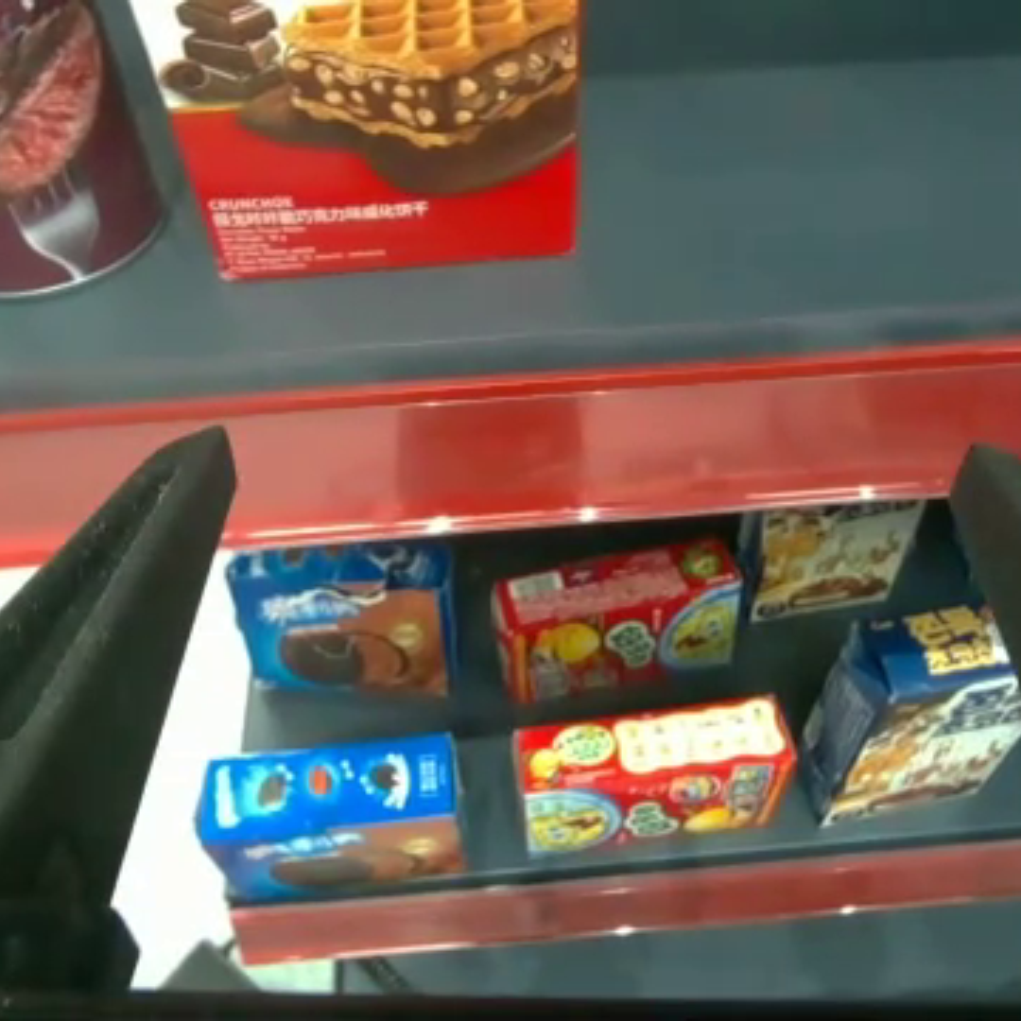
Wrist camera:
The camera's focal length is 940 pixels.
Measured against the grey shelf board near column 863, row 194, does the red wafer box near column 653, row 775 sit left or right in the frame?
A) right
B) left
B)
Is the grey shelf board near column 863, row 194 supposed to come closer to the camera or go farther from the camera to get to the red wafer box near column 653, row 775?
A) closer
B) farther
B)
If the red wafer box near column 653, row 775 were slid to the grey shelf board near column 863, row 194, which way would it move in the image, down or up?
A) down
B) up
B)
